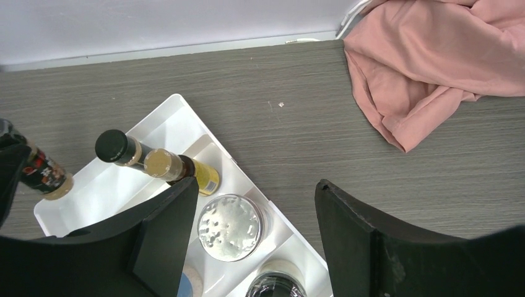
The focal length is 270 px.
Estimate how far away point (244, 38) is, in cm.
46.7
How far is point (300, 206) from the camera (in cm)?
37.7
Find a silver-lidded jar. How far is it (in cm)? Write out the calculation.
Position in the image: (232, 224)
Opposite edges: (215, 258), (245, 197)
Span in pixels = √((245 - 215)² + (258 - 197)²) = 68 px
Real span ≈ 5.7 cm
Depth = focal length × real span / span in pixels = 270 × 5.7 / 68 = 22.6 cm
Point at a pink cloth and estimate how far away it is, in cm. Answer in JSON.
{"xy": [434, 51], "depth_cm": 33.0}
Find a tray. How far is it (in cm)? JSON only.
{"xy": [172, 129], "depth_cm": 42.3}
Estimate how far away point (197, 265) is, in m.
0.37
